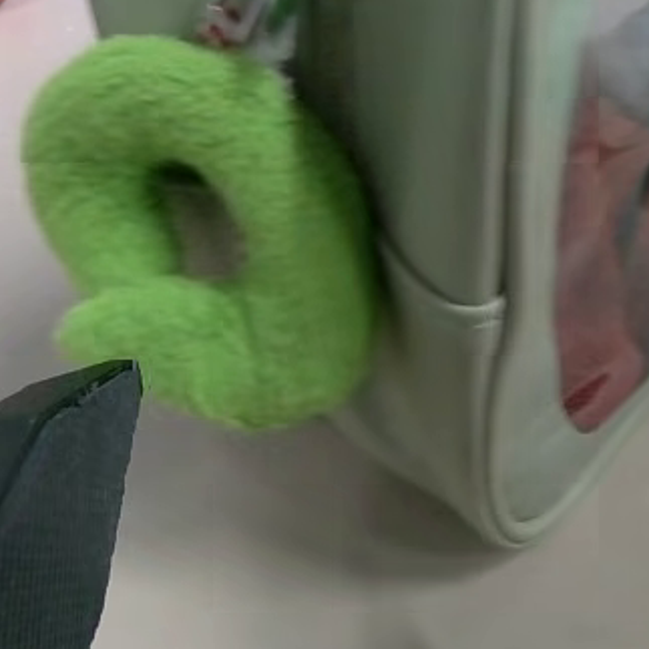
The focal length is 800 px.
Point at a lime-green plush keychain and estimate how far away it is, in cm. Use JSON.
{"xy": [254, 348], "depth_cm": 12.1}
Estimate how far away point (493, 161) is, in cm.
10.0
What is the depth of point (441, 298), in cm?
11.6
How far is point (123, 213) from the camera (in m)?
0.128
